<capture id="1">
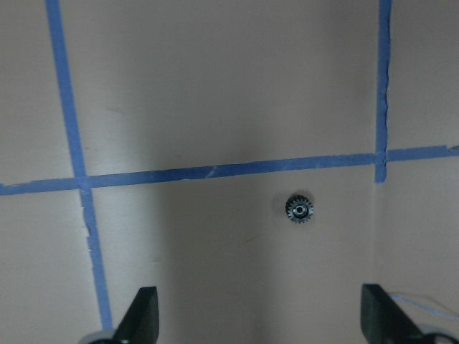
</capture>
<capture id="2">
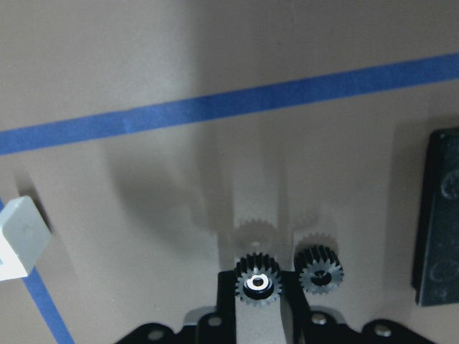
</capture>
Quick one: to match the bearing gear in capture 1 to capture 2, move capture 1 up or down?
down

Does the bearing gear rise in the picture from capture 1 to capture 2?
no

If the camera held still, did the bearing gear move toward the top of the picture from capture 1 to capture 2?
no

